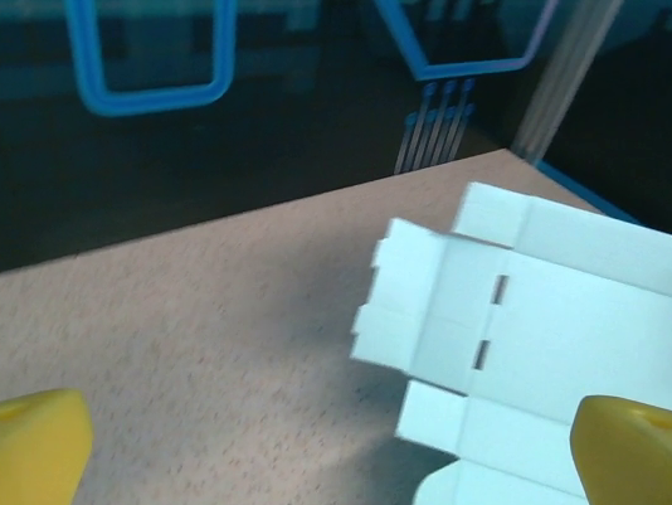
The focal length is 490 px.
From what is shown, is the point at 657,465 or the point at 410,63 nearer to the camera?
the point at 657,465

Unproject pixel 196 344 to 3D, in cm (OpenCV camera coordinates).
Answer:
(-12.0, 7.9, 42.1)

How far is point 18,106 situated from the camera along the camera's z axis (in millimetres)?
363

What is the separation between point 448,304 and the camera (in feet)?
1.10

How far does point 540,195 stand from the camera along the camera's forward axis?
720 mm

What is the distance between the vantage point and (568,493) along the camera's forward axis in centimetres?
32.1

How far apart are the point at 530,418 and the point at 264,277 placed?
0.28 meters

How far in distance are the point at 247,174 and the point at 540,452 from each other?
0.38 meters

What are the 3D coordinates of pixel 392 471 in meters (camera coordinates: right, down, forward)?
(0.041, 0.162, 0.368)

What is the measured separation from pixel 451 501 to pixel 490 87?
1.850 feet

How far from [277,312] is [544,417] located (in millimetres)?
241

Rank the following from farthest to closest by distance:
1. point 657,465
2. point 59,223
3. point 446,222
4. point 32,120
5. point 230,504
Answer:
point 446,222 > point 59,223 > point 32,120 > point 230,504 > point 657,465

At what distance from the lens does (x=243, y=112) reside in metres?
0.48

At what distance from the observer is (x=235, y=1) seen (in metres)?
0.41

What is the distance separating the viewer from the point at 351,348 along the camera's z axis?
448 millimetres

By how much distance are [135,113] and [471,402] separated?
0.36m

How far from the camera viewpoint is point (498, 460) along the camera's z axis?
32.2 centimetres

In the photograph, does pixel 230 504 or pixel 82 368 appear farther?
pixel 82 368

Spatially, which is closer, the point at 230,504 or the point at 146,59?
the point at 230,504

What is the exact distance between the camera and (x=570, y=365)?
0.33 meters

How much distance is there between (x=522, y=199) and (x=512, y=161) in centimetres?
50.1

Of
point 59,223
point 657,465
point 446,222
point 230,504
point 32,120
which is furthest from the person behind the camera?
point 446,222

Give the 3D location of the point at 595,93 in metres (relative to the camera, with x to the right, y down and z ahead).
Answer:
(0.387, -0.236, 0.727)
